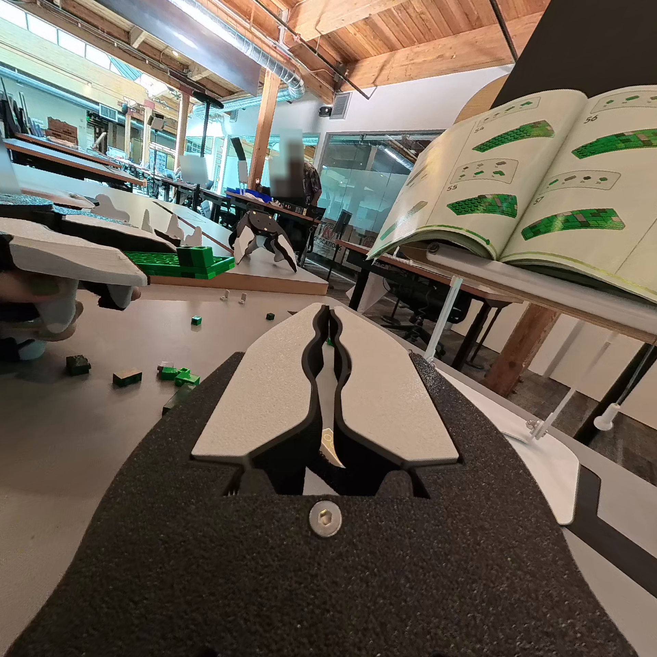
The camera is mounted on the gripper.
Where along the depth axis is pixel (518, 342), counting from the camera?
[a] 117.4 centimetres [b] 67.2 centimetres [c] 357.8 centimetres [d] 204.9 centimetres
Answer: [d]
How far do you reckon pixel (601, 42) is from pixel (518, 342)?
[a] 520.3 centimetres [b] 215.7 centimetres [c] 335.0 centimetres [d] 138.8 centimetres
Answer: [b]
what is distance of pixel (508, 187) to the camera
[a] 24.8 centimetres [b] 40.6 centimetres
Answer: [a]
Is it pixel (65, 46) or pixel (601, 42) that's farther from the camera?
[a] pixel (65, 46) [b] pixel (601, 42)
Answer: [a]
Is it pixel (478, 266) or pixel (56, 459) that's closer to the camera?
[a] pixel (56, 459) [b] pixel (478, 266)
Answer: [a]
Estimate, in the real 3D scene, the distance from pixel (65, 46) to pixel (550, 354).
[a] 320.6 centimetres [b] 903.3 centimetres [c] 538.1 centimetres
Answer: [b]
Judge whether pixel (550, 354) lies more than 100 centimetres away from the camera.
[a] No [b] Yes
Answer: [b]
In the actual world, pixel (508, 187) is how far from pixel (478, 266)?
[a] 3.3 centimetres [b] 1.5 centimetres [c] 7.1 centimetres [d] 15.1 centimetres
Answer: [c]
